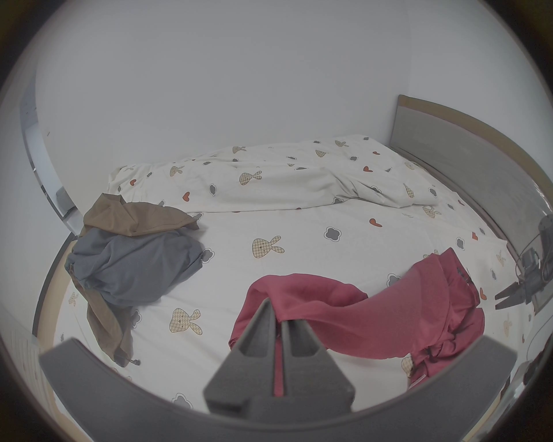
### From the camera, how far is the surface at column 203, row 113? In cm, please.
66.2

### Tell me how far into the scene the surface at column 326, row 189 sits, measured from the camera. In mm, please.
466

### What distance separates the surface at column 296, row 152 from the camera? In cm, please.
68.8

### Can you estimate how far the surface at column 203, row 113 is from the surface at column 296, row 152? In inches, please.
22.1

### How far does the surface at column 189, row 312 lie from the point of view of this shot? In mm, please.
262

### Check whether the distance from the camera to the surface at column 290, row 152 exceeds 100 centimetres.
no

